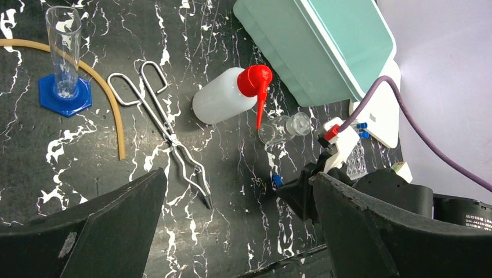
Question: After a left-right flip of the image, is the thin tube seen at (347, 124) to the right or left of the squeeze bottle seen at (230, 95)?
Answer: left

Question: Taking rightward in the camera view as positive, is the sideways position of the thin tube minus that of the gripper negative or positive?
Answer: positive

